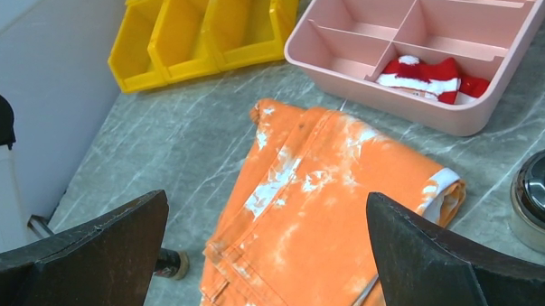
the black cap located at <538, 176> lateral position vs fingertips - Right: 17.9 cm.
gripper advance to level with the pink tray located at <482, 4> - 25.7 cm.
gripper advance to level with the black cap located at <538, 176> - 6.0 cm.
